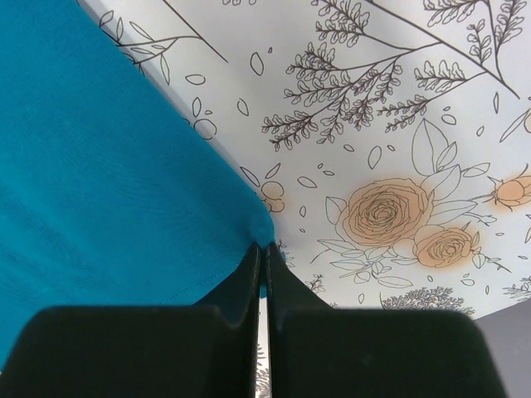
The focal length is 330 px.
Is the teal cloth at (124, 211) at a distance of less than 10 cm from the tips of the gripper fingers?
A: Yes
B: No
A
